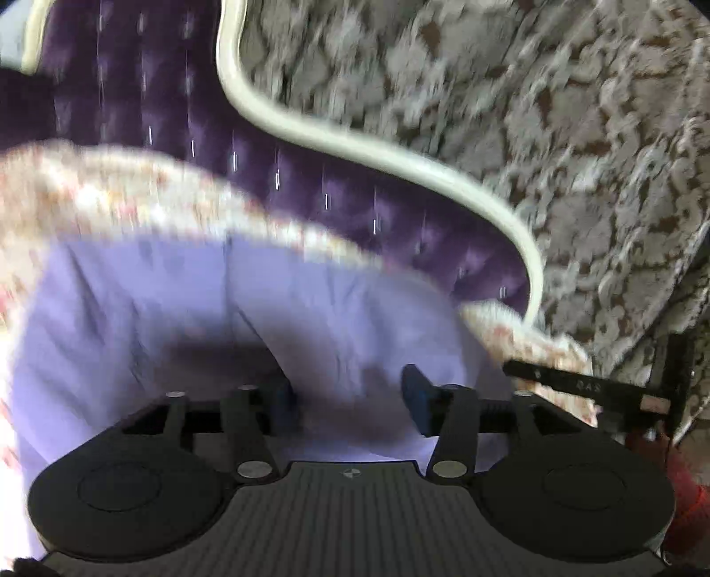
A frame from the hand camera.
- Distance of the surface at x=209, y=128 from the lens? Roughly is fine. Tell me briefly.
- Approximately 50 cm.
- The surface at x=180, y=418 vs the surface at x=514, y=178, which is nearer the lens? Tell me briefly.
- The surface at x=180, y=418, by the look of it.
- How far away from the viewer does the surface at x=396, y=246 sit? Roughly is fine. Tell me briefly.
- Roughly 56 cm.
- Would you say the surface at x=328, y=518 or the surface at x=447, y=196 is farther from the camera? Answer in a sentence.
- The surface at x=447, y=196 sits farther back.
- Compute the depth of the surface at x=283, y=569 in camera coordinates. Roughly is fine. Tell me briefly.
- Maybe 4 cm.
